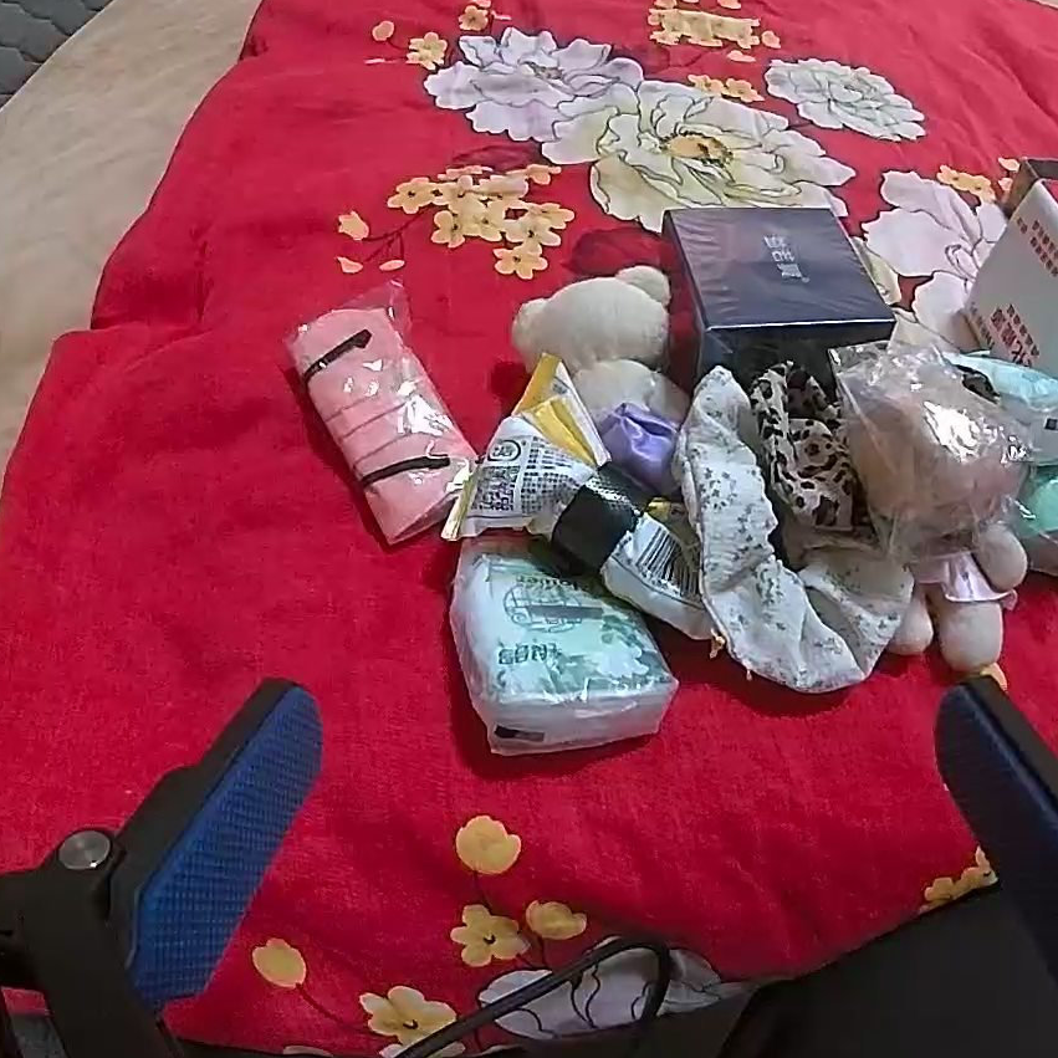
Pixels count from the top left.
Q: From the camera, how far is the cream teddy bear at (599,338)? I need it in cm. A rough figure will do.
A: It's about 28 cm away.
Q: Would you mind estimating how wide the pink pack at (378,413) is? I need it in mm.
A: I'd say 45 mm.
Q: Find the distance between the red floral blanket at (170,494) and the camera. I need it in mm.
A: 261 mm, roughly.
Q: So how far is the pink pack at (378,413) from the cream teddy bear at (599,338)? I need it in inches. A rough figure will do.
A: Looks like 3 in.
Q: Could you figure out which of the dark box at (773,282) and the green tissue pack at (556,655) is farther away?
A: The dark box is more distant.
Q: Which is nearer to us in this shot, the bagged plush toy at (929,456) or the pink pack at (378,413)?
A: Going with the bagged plush toy.
